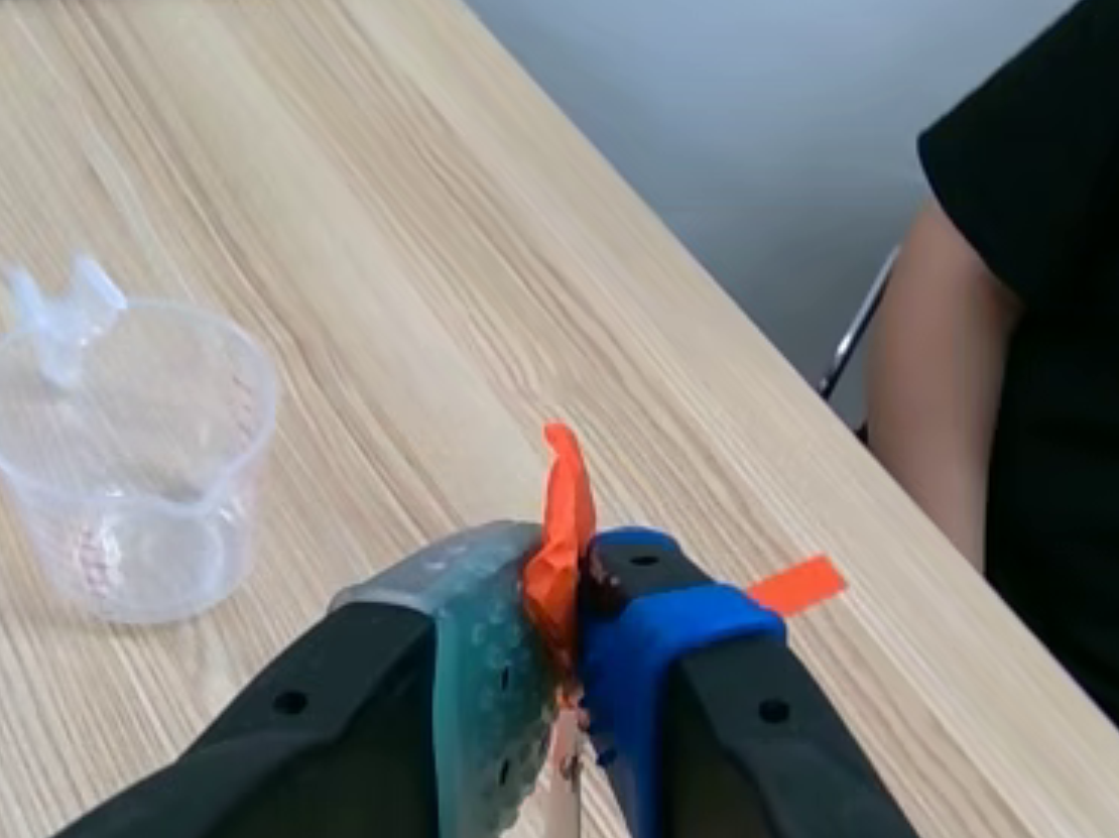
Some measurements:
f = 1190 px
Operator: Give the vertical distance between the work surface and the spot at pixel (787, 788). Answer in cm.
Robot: 32.3
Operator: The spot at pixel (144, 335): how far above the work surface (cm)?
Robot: 7.5
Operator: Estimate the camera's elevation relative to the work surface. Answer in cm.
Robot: 39.2
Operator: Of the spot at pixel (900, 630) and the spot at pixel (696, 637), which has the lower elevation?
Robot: spot at pixel (900, 630)
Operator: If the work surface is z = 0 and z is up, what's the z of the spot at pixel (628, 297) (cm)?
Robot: 0.0
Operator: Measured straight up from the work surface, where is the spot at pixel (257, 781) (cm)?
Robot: 31.6
